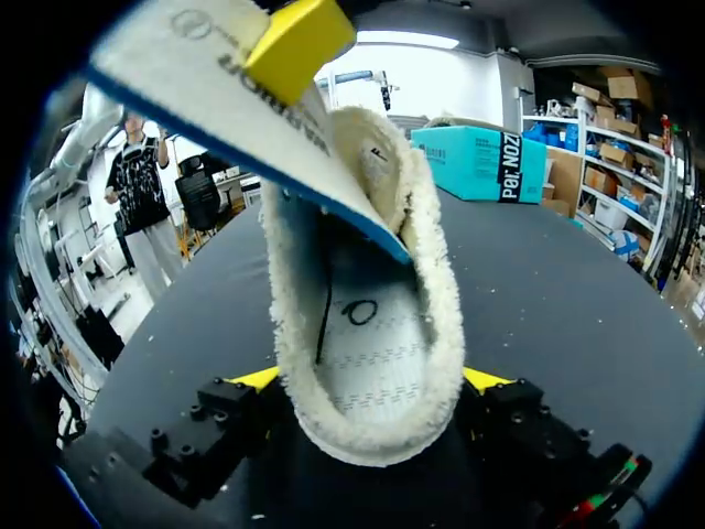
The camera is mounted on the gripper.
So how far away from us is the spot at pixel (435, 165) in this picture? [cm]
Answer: ~48 cm.
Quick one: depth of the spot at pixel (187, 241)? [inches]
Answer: ~98 in.
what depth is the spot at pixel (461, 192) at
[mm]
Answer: ~393 mm.
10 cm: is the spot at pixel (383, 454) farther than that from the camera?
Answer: No.
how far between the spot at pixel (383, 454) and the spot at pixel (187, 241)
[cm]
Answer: ~356 cm.
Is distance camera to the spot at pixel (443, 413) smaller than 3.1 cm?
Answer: No.
